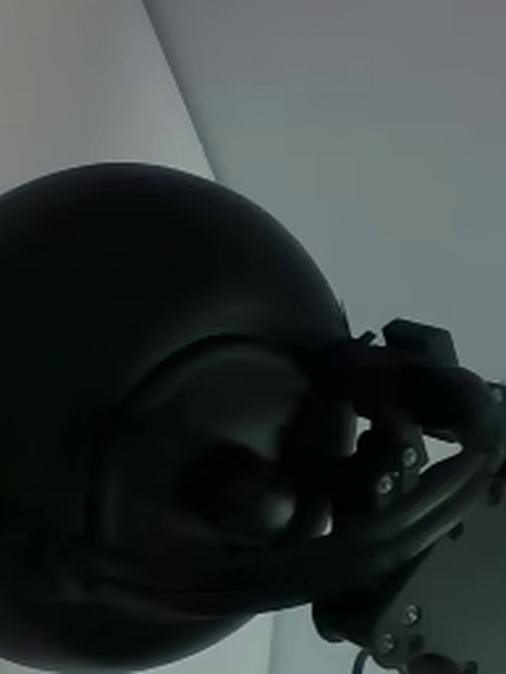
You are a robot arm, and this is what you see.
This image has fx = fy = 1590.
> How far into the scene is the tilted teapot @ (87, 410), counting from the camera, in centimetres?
34.6
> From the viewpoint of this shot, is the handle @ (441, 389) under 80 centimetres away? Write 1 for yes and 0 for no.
1
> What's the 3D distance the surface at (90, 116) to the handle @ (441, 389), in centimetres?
33.8
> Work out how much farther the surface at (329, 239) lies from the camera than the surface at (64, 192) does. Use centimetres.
50.5
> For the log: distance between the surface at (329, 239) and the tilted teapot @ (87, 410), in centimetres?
53.4
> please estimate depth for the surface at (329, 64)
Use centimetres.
74.5
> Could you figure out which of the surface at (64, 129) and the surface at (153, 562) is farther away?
surface at (64, 129)
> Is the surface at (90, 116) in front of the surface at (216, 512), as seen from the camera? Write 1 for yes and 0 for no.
0
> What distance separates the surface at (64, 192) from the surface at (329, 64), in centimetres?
39.8
